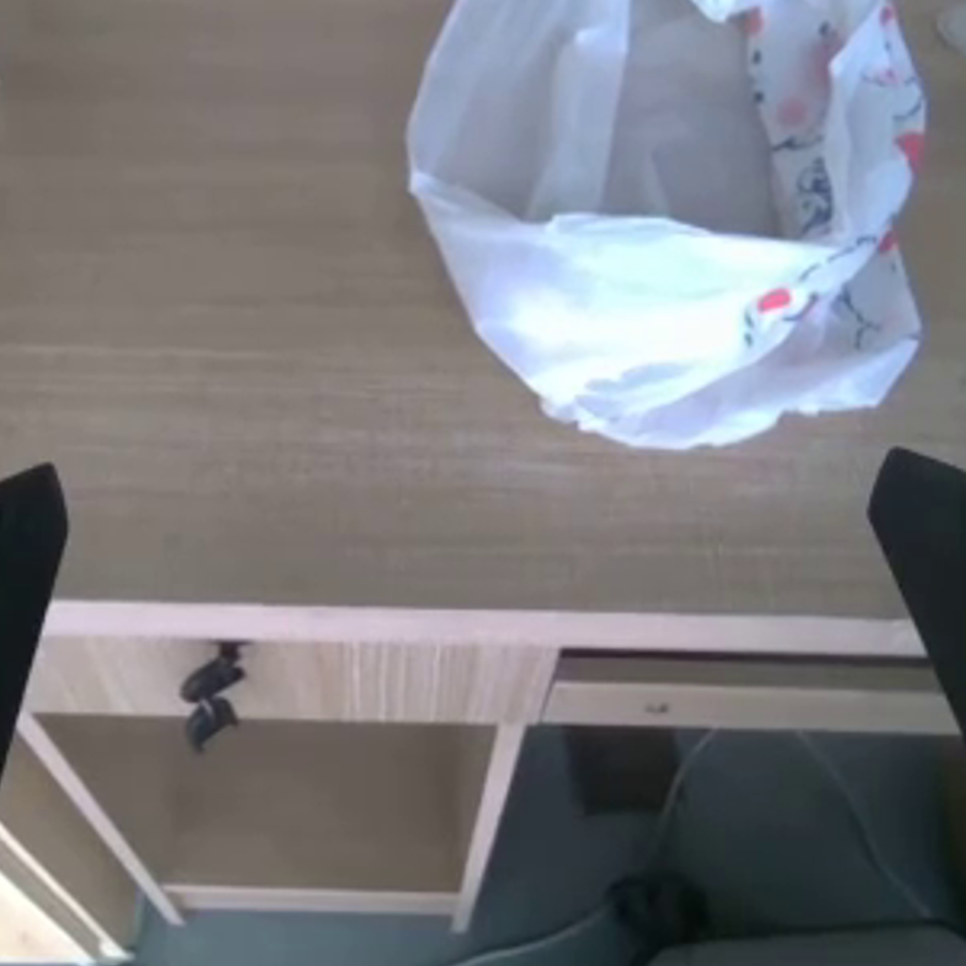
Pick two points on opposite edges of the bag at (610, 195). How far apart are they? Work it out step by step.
Actual span ≈ 21.6 cm
Edges: (415, 195), (906, 195)
Span in the image = 906 − 415 = 491 px
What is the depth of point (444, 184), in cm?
50.7
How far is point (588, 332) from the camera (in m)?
0.420
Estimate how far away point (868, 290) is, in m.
0.481
